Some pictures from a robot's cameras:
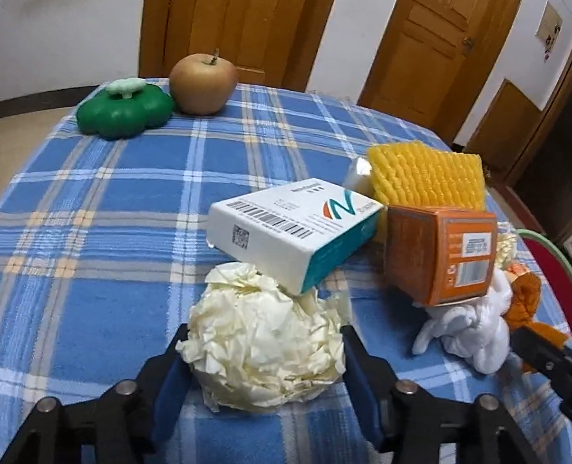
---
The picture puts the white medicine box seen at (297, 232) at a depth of 10.5 cm.
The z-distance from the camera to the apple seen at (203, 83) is 24.4 cm.
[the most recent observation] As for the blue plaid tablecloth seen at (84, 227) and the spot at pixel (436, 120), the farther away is the spot at pixel (436, 120).
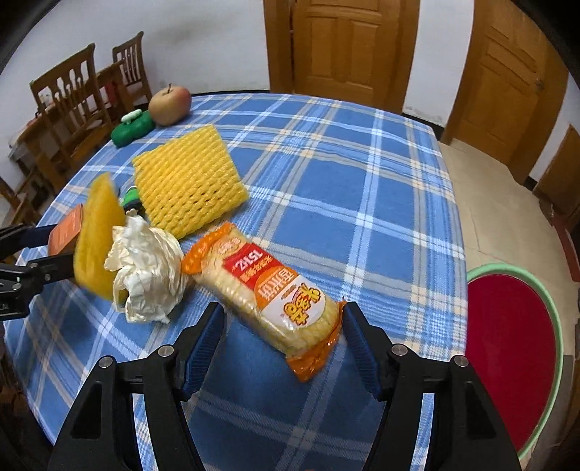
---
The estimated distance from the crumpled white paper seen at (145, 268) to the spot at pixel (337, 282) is 11.1 cm.
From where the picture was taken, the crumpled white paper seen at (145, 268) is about 9.8 cm away.
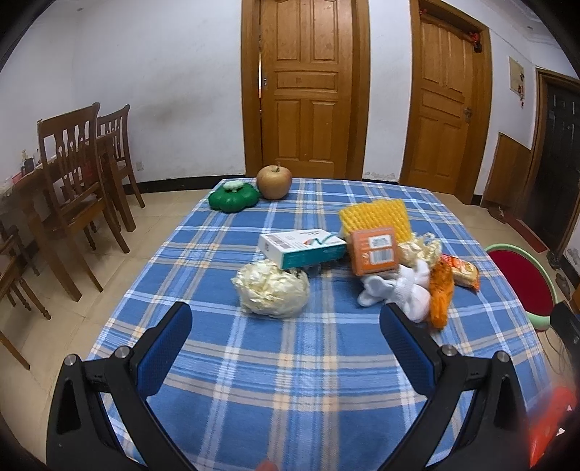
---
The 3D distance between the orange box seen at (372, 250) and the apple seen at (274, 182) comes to 25.3 cm.
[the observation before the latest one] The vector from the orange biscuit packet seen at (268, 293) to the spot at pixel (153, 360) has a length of 6.1 cm.
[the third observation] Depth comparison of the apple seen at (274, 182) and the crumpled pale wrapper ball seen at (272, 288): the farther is the apple.
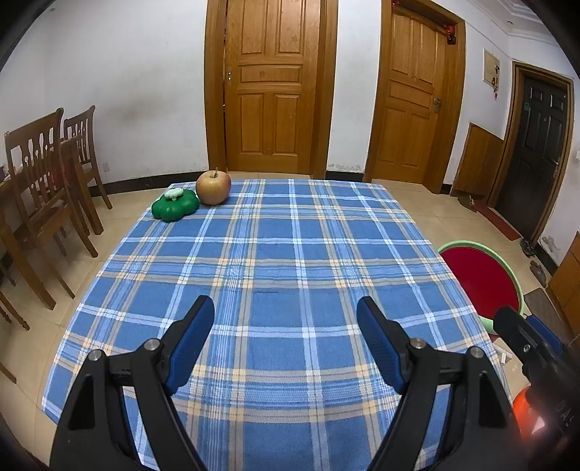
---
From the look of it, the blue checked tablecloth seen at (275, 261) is 29.5 cm from the camera.
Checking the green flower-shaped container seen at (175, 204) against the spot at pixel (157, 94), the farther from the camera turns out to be the spot at pixel (157, 94).
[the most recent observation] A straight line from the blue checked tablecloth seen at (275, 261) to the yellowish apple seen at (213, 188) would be 19.3 cm long.
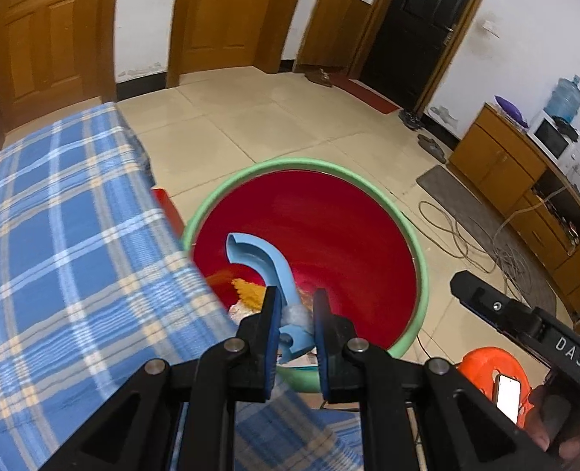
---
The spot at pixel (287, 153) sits 122.9 cm from the camera.
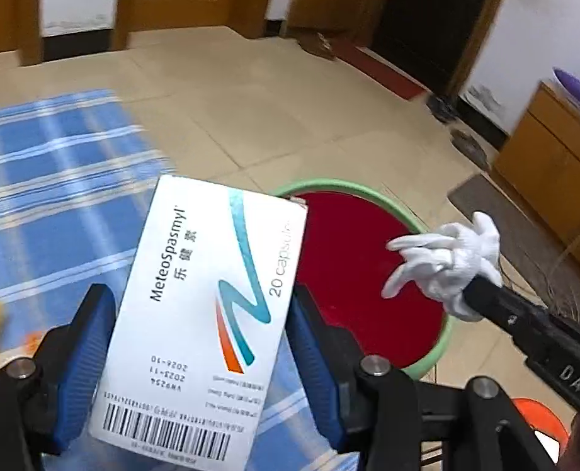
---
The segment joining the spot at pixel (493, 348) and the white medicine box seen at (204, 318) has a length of 127.9 cm.
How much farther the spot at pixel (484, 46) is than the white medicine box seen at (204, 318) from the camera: 194.9 cm.
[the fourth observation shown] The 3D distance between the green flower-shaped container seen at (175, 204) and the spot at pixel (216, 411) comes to 33.9 cm.
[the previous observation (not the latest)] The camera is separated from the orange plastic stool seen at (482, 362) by 29.7 cm.
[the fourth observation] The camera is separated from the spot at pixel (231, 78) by 150.5 cm.
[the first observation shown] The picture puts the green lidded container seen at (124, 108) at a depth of 21.2 cm.
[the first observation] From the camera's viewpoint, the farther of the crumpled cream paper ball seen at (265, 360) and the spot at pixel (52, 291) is the spot at pixel (52, 291).
